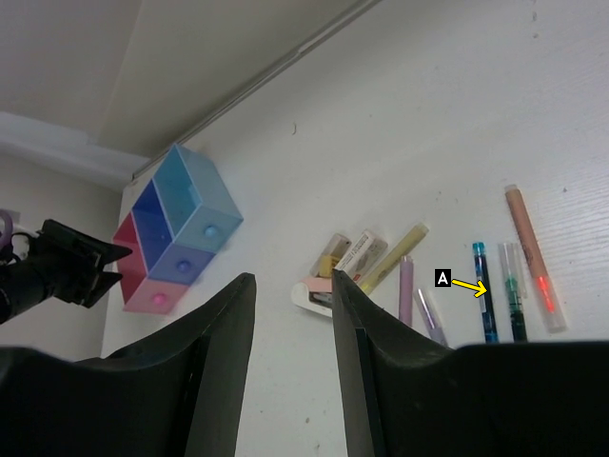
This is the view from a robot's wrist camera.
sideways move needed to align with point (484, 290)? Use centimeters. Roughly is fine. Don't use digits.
fifteen centimetres to the right

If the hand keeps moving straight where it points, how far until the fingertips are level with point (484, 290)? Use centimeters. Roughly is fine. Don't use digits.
eight centimetres

